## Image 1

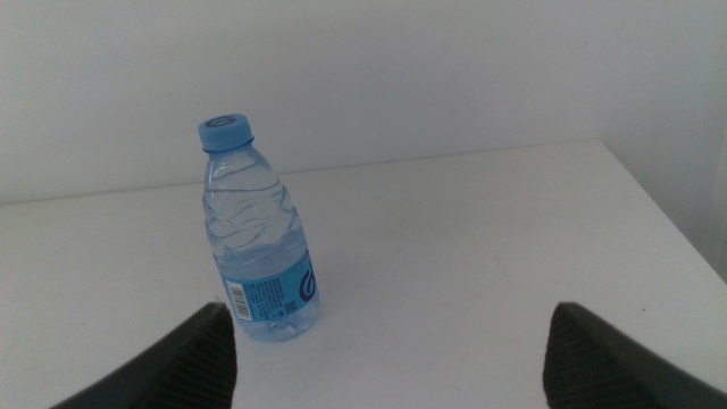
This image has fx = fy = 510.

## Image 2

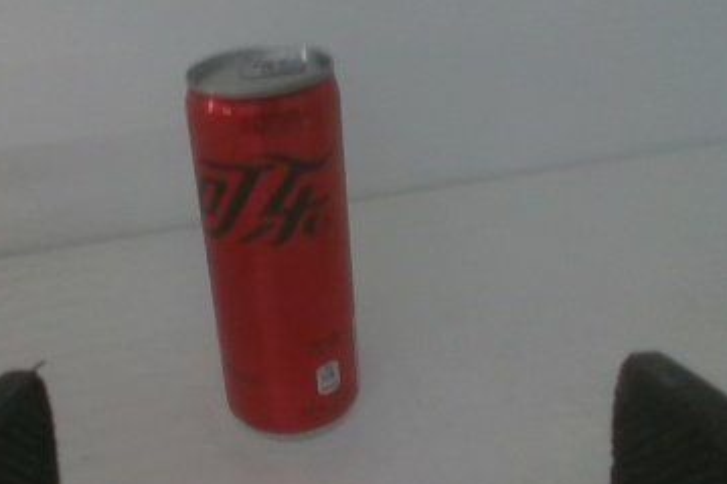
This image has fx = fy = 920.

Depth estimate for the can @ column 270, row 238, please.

approx. 31.5 cm

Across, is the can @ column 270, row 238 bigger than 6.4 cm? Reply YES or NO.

NO

